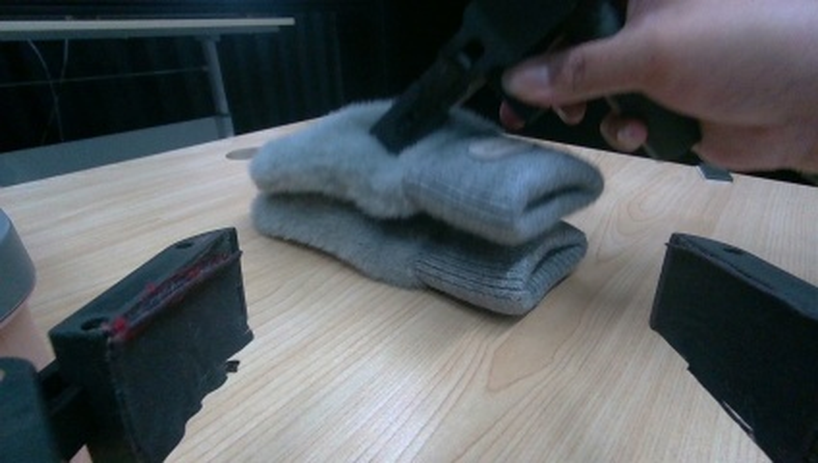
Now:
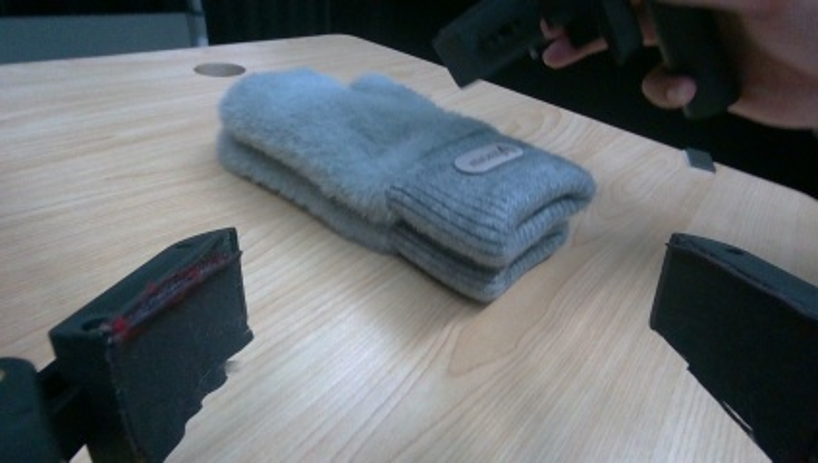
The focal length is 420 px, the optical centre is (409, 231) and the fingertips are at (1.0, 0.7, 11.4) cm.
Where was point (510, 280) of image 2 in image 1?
[537, 293]
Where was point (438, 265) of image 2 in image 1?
[464, 284]
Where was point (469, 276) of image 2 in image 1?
[495, 287]
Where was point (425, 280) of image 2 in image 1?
[456, 308]
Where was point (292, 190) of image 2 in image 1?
[321, 241]
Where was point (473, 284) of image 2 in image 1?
[500, 295]
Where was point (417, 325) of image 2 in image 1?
[453, 348]
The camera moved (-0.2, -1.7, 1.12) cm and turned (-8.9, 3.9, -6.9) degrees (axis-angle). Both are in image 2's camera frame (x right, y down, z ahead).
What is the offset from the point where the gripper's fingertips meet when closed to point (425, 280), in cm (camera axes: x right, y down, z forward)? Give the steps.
Same point in image 1: (456, 308)
Lens distortion: small
Without the rotation = (456, 308) rotated by (8.9, -3.9, 6.9) degrees = (421, 245)
Disparity in y = 245 − 280 = -35 px
Pixels from centre = 245 − 231 = 14 px
Depth = (focal length × move down − pixels from centre × move ahead) ÷ disparity = (420 × (-1.7) − 14 × 1.12) ÷ (-35) = (-714 − 15.68) ÷ (-35) = -729.68 ÷ (-35) = 20.8 cm
Right of the camera = (x − centre x) × depth ÷ focal length = (425 − 409) × 20.8 ÷ 420 = 0.8 cm
Down from the camera = (y − centre y) × depth ÷ focal length = (280 − 231) × 20.8 ÷ 420 = 2.4 cm
From the fingertips = (right, down, depth) − fingertips = (0.8, 2.4, 20.8) − (1.0, 0.7, 11.4) = (-0.2, 1.7, 9.4) cm
Is that point where the fingertips would close? no
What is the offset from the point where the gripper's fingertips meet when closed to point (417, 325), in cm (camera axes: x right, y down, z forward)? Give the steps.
Same point in image 1: (453, 348)
Lens distortion: small
Without the rotation = (453, 348) rotated by (8.9, -3.9, 6.9) degrees = (413, 282)
Disparity in y = 282 − 325 = -43 px
Pixels from centre = 282 − 231 = 51 px
Depth = (focal length × move down − pixels from centre × move ahead) ÷ disparity = (420 × (-1.7) − 51 × 1.12) ÷ (-43) = (-714 − 57.12) ÷ (-43) = -771.12 ÷ (-43) = 17.9 cm
Right of the camera = (x − centre x) × depth ÷ focal length = (417 − 409) × 17.9 ÷ 420 = 0.3 cm
Down from the camera = (y − centre y) × depth ÷ focal length = (325 − 231) × 17.9 ÷ 420 = 4.0 cm
From the fingertips = (right, down, depth) − fingertips = (0.3, 4.0, 17.9) − (1.0, 0.7, 11.4) = (-0.7, 3.3, 6.5) cm
Is that point where the fingertips would close? no
